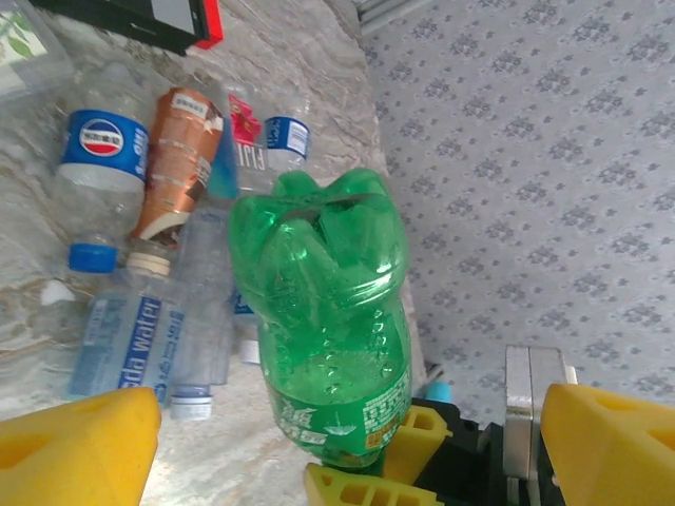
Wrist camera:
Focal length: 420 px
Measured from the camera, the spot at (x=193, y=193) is 356 mm away.
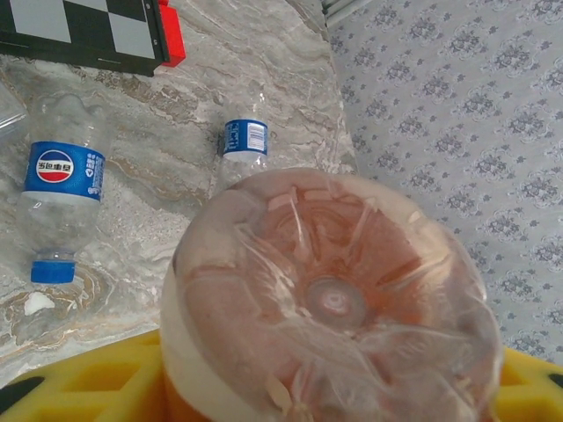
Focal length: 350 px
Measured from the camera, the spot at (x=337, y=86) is 710 mm away.
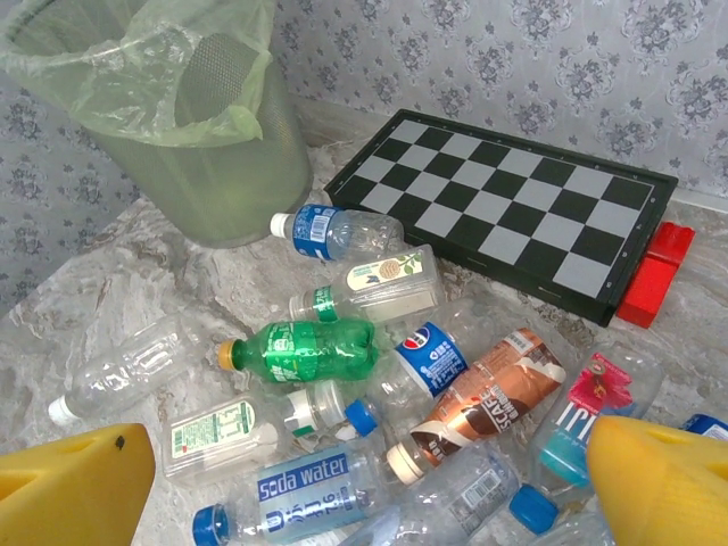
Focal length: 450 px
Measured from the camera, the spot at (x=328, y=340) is 424 mm away.
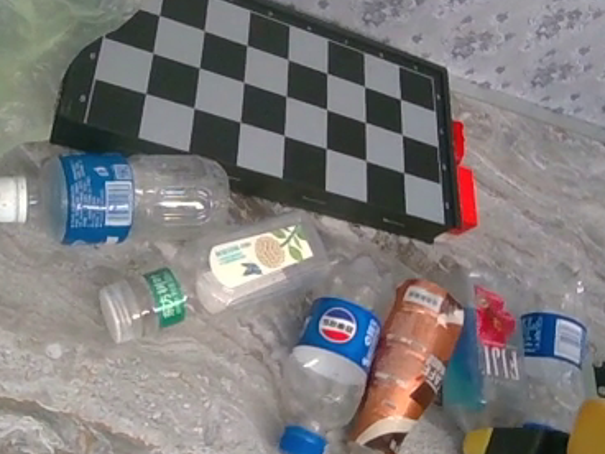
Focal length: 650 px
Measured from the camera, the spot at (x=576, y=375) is 571 mm away.
